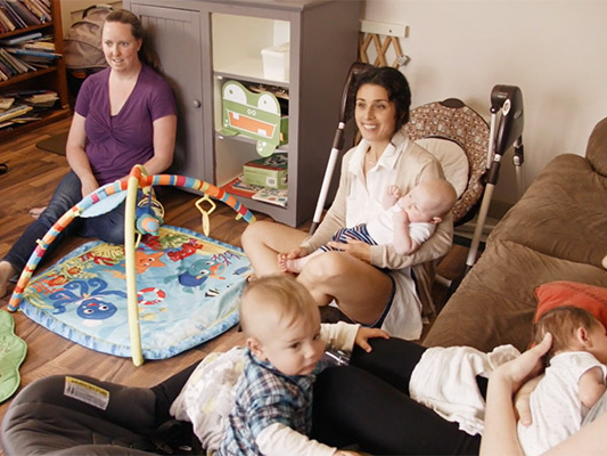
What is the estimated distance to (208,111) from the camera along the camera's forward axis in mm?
3096

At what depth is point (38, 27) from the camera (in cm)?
407

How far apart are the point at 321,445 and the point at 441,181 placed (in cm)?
107

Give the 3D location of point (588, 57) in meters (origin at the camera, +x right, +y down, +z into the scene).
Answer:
(1.24, -0.74, 2.75)

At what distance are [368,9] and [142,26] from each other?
1.10 m

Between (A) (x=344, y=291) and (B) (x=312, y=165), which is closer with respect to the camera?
(A) (x=344, y=291)

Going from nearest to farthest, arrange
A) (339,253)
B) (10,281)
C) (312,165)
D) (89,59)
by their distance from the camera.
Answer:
1. (339,253)
2. (10,281)
3. (312,165)
4. (89,59)

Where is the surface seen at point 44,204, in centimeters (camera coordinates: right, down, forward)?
(-129, -12, 319)

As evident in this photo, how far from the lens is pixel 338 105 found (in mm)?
3114

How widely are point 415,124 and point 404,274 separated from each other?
878 millimetres

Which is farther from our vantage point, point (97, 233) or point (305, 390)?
point (97, 233)

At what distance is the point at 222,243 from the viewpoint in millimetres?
2916

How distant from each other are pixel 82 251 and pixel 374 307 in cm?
138

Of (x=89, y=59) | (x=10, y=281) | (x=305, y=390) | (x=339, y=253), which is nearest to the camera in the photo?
(x=305, y=390)

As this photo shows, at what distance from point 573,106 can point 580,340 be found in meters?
1.83

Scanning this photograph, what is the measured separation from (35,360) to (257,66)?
170cm

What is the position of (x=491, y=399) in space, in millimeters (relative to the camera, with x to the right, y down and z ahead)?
(367, 335, 1234)

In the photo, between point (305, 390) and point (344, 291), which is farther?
point (344, 291)

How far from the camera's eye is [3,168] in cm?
351

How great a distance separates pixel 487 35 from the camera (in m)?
2.90

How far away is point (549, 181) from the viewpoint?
7.84ft

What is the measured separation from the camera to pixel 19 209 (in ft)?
10.3

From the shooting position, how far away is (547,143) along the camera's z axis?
2969 mm
